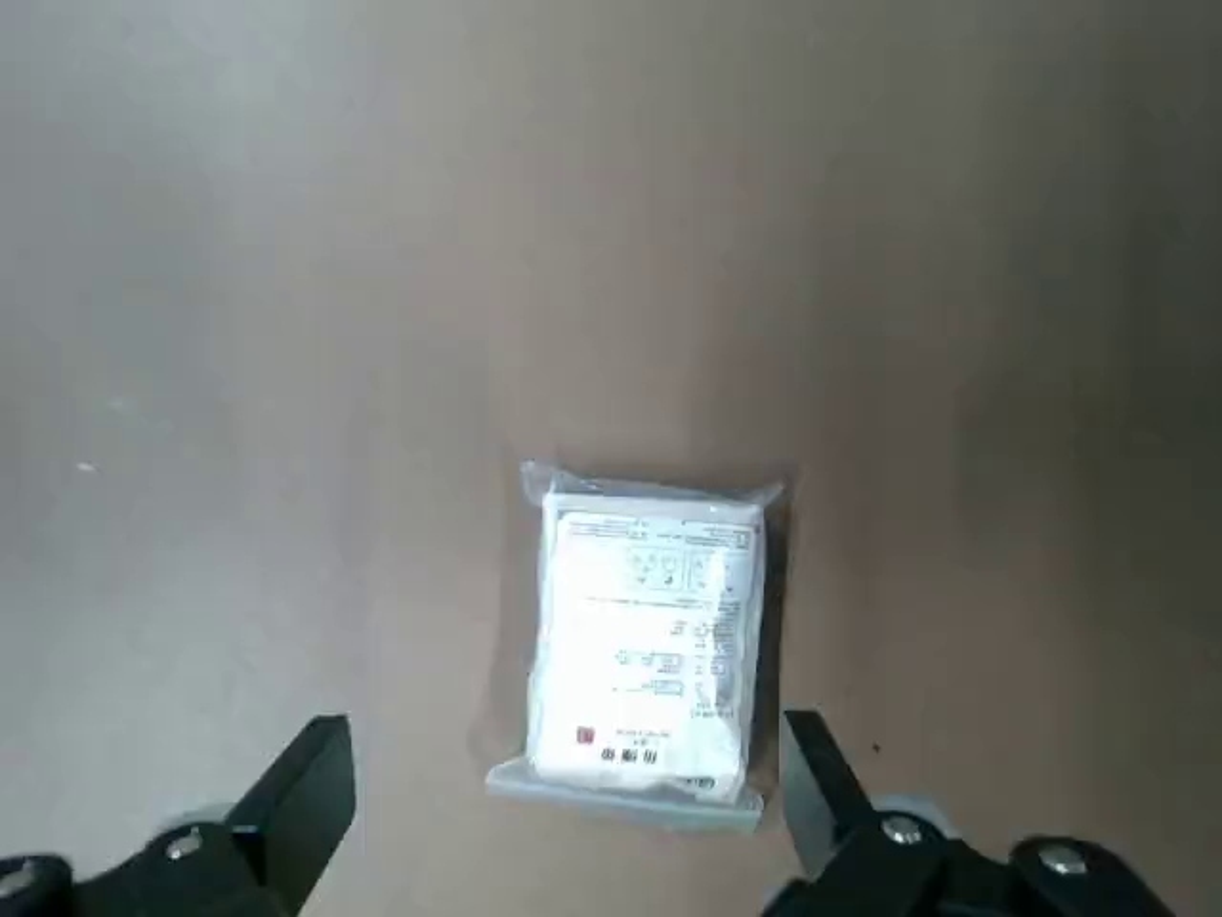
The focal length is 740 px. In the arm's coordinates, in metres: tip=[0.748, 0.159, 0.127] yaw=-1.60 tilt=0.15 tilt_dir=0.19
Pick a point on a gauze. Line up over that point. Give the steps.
Gauze: pixel (648, 640)
Spot straight below the gripper: (600, 628)
Error right in the picture ≈ 0.016 m
Error up in the picture ≈ -0.004 m
Picture right, in the arm's axes = (cos(yaw), sin(yaw)) = (cos(-1.60), sin(-1.60)) = (-0.029, -1.000)
Picture up, in the arm's axes = (-sin(yaw), cos(yaw)) = (1.000, -0.029)
Move = error right × picture right + error up × picture up = 0.016 × (-0.029, -1.000) + (-0.004) × (1.000, -0.029) = (-0.004, -0.016) m
New position = tip + move = (0.748, 0.159) + (-0.004, -0.016) = (0.744, 0.143) m
Distance to move = √((-0.004)² + (-0.016)²) = 0.016 m
Lined up already (within 0.02 m)? 0.016 < 0.02, so yes
